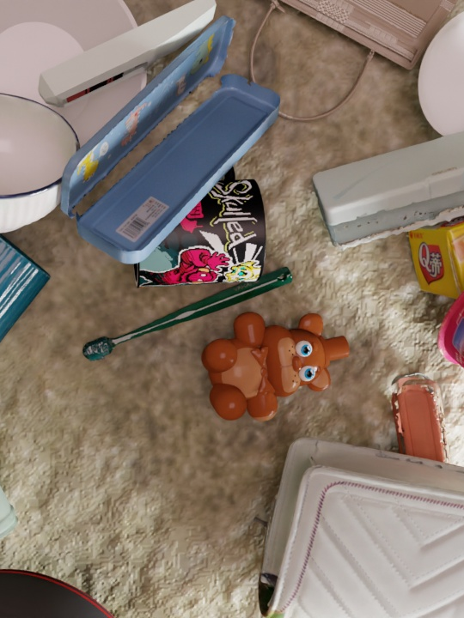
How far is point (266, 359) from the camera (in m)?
0.63
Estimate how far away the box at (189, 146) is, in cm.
58.3
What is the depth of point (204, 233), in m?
0.59
